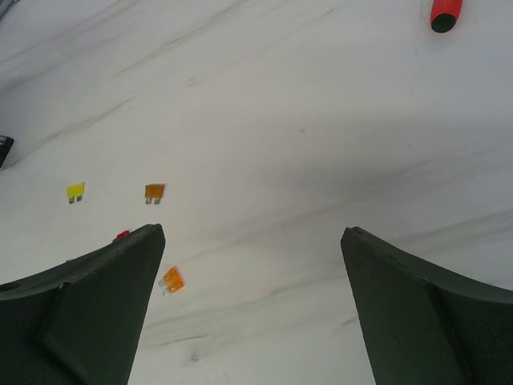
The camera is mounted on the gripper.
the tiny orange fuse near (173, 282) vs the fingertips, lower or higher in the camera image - Lower.
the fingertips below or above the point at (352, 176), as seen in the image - Below.
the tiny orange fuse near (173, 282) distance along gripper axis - 1.3 inches.
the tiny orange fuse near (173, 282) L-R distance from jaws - 2.7 inches to the left.
